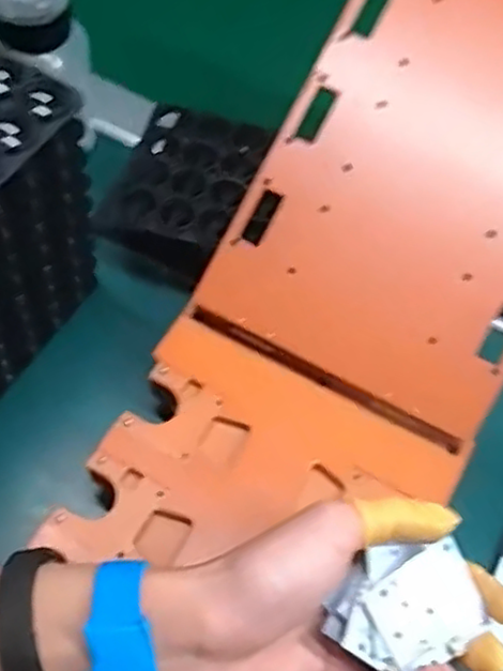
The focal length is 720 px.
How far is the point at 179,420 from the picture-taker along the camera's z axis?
14.68 inches

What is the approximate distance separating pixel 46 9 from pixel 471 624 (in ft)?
1.244

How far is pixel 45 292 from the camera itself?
400 millimetres

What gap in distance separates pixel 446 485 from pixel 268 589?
15.2cm

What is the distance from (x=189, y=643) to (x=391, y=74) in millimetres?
301

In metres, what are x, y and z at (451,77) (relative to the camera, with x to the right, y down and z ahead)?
(0.100, -0.128, 0.400)

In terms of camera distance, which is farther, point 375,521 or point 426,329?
point 426,329

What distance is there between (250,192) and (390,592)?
22.1 centimetres

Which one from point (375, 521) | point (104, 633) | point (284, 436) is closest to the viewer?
point (104, 633)

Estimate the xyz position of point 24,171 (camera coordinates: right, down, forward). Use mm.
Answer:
(-99, -69, 319)

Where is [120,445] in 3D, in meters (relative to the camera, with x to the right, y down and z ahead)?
(-0.067, 0.057, 0.358)

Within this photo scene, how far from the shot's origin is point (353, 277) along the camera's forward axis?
38.9cm

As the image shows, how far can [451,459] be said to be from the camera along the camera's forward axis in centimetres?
37.8

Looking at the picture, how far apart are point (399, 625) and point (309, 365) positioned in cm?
14.6

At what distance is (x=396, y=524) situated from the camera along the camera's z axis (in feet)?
0.937

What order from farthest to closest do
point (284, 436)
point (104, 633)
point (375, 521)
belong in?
point (284, 436) → point (375, 521) → point (104, 633)

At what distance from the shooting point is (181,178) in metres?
0.444

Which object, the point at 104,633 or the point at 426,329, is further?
the point at 426,329

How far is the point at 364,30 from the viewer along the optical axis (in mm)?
407

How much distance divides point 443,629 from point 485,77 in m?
0.274

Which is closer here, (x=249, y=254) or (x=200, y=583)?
(x=200, y=583)

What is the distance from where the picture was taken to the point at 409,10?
40.7cm

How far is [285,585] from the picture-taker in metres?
0.257
